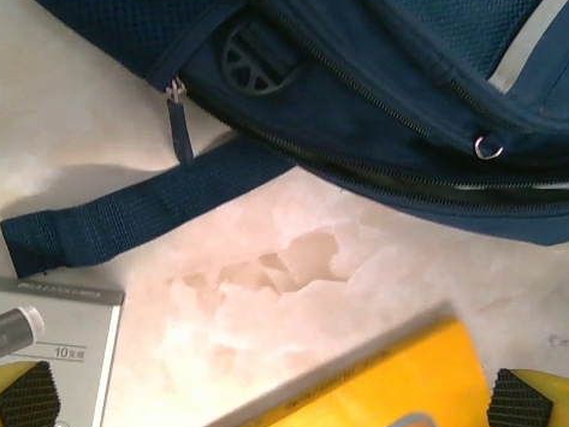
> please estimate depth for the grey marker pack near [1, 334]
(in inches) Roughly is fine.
6
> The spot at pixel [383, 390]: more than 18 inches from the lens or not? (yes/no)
no
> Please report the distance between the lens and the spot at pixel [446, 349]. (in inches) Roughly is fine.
10
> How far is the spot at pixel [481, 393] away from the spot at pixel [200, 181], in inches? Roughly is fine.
7
